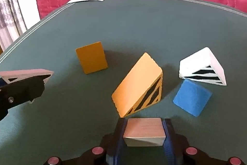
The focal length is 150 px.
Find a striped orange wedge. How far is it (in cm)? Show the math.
Position in the image: (135, 84)
Edge pixels: (124, 77), (156, 103)
Apparent size = √((156 − 124)² + (103 − 77)²) = 41 px
Real size ≈ 3.9 cm
Depth = focal length × real size ÷ apparent size = 150 × 3.9 ÷ 41 = 14.3 cm
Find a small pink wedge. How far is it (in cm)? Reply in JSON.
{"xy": [144, 129], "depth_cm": 10.8}
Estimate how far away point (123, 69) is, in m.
0.180
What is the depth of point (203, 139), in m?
0.120
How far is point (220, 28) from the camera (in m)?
0.250
